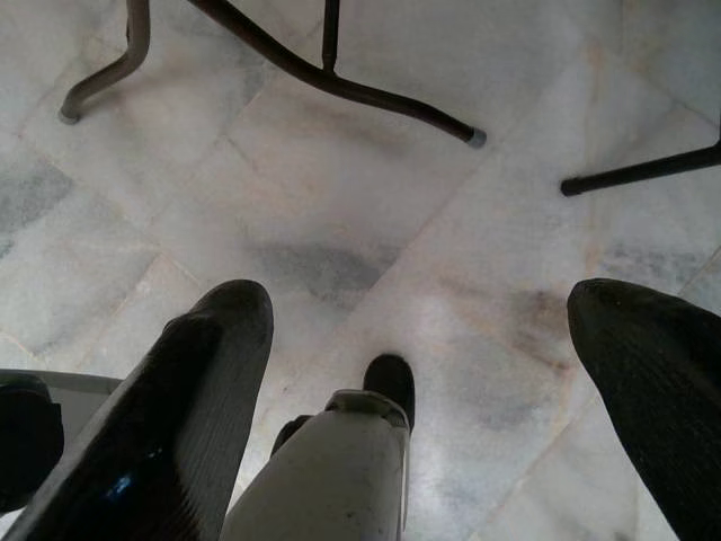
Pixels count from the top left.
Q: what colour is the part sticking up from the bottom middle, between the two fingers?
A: It's mostly off-white, with a black tip.
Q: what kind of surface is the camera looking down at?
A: A marble-look tiled floor.
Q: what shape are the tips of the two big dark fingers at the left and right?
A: They have rounded tips.
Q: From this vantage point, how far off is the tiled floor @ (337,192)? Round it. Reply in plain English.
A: From the look of it, the tiled floor @ (337,192) is 66 cm from the camera.
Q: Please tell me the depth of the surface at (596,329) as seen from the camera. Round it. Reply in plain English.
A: The camera is separated from the surface at (596,329) by 9 cm.
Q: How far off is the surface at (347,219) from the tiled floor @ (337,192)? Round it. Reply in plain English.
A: A string stretched from the tiled floor @ (337,192) to the surface at (347,219) would measure 4 cm.
